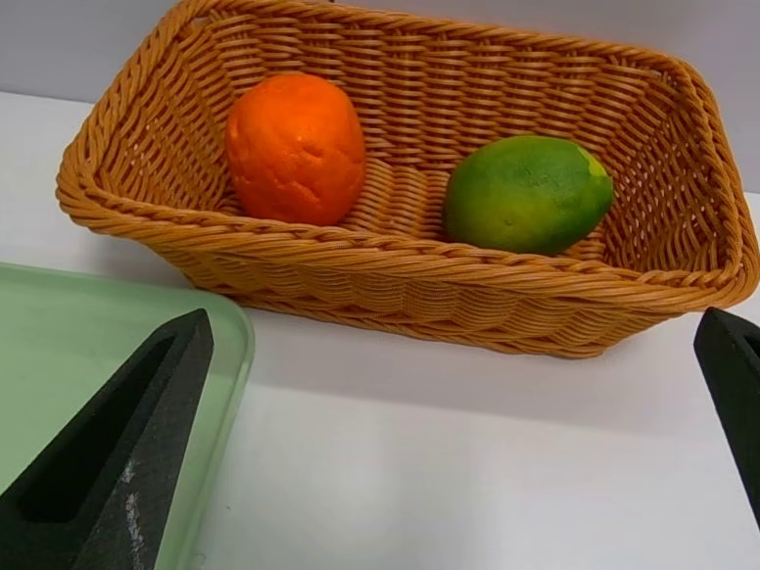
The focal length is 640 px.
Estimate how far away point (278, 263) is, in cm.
28.0
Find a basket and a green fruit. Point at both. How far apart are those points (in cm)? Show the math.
Basket: pixel (454, 84), depth: about 37.7 cm
Green fruit: pixel (529, 197), depth: about 30.9 cm
Difference across the image: about 9.0 cm
Depth difference = 37.7 - 30.9 = 6.8 cm
Total distance = sqrt(difference across the image^2 + depth difference^2) = sqrt(9.0^2 + 6.8^2) = 11.3 cm
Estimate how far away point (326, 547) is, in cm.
26.9
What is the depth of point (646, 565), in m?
0.276
